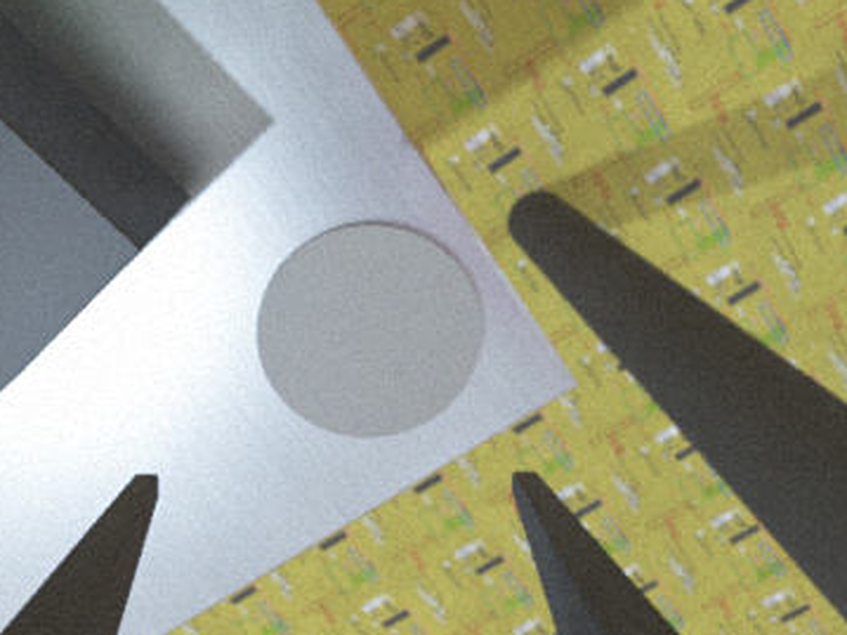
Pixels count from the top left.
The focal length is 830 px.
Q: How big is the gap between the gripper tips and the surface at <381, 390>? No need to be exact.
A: About 16 centimetres.
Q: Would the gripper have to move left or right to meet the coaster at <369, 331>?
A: Right.
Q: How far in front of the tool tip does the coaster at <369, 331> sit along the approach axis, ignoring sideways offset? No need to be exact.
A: About 15 centimetres.
